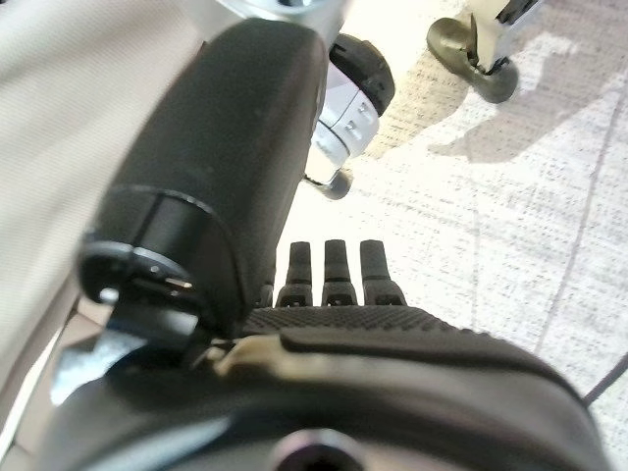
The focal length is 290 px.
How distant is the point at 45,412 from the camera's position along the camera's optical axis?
1.449ft

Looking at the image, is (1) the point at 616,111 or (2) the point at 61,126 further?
(1) the point at 616,111

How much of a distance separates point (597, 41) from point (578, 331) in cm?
47.5

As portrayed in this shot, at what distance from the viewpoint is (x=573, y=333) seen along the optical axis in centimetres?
45.1

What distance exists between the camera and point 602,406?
0.438 metres

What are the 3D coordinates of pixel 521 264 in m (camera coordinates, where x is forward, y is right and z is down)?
(0.480, 0.373, 0.050)

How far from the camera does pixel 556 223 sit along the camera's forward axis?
47.0 centimetres

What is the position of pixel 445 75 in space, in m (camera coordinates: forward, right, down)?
(0.544, 0.284, -0.290)

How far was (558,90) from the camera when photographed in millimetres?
487

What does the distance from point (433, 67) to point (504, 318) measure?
46.0 centimetres

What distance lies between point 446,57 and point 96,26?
536 millimetres

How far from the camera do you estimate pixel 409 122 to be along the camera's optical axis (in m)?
0.551

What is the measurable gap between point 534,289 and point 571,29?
445 mm

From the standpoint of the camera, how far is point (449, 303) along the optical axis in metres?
0.510

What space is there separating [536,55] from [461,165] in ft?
0.731

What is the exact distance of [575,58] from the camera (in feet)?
1.591

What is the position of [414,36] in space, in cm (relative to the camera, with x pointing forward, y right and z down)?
(57.0, 23.7, -37.7)

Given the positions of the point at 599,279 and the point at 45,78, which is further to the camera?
the point at 599,279

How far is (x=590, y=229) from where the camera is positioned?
0.457 m

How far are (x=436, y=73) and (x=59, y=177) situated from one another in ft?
2.028

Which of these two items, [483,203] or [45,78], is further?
[483,203]
